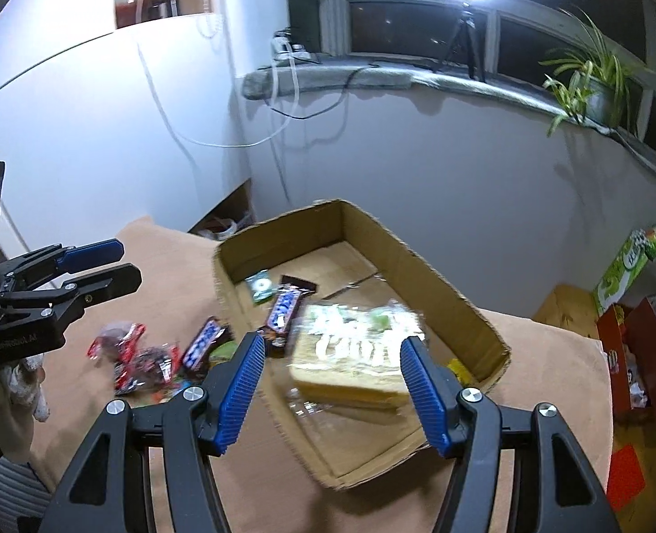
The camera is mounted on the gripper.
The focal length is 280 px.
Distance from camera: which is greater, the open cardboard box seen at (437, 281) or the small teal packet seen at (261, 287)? small teal packet
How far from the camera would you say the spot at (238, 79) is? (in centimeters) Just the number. 58.5
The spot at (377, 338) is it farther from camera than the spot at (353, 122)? No
